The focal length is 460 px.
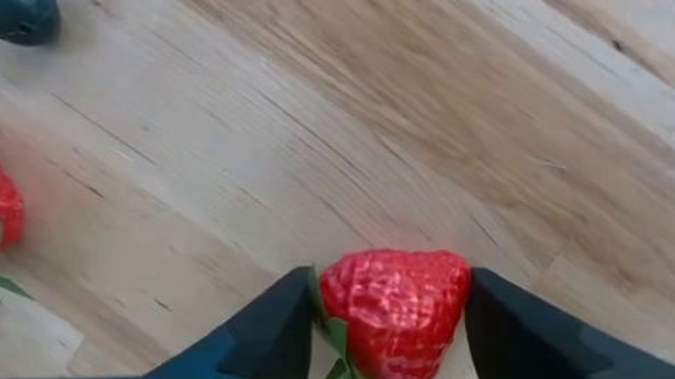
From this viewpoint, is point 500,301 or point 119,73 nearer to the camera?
point 500,301

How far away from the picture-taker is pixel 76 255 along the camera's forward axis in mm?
119

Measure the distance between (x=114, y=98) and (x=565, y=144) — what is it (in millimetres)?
108

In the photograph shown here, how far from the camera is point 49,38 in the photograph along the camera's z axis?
11.0 centimetres

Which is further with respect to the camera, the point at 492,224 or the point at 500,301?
the point at 492,224

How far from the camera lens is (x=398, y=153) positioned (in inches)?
4.18

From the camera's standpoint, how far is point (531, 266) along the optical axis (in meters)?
0.104

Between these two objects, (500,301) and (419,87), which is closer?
(500,301)

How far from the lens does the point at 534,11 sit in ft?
0.326

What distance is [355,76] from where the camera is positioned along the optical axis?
10.6cm

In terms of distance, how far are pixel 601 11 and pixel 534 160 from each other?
0.035 metres

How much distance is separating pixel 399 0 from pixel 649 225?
7.7cm

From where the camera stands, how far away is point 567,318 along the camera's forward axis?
74mm

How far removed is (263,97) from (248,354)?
0.064 m

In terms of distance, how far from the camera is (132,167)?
115 millimetres

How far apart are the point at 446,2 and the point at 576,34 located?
0.029 metres

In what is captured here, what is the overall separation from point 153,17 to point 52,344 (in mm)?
90

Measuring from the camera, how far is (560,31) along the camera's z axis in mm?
99

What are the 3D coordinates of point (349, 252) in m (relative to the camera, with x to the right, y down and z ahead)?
(0.003, 0.015, 0.110)

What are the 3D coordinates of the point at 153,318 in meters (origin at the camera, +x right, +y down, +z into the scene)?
(-0.048, 0.034, 0.118)

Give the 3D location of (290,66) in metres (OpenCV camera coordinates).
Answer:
(-0.011, -0.029, 0.107)
